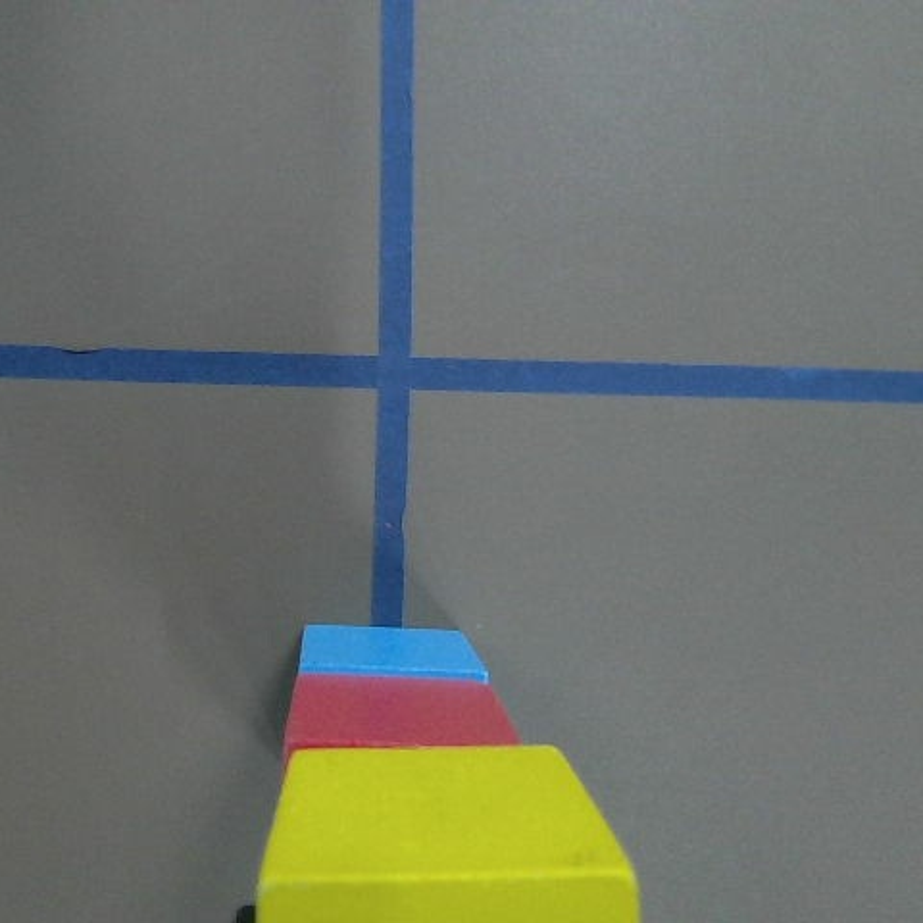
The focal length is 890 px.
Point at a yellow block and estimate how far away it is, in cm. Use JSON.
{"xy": [443, 835], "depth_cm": 13.1}
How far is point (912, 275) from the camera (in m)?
0.28
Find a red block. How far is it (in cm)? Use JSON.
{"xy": [341, 710], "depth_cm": 20.4}
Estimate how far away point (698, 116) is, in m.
0.27
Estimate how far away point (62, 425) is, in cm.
27.3
